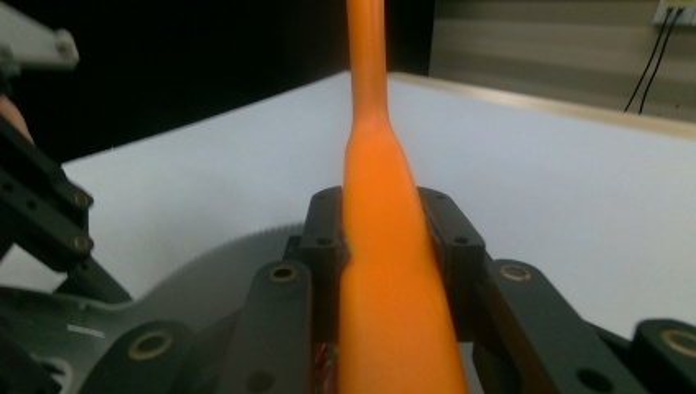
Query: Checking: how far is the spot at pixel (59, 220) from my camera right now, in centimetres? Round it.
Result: The camera is 15 cm from the spot at pixel (59, 220).
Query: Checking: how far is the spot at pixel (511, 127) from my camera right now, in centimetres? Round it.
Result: The camera is 34 cm from the spot at pixel (511, 127).
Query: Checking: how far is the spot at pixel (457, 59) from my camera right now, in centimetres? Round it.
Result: The camera is 150 cm from the spot at pixel (457, 59).
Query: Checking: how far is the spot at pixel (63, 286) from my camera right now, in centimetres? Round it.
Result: The camera is 14 cm from the spot at pixel (63, 286).
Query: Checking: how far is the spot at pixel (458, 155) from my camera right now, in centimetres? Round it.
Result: The camera is 30 cm from the spot at pixel (458, 155).
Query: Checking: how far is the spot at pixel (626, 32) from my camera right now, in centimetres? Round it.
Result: The camera is 108 cm from the spot at pixel (626, 32).
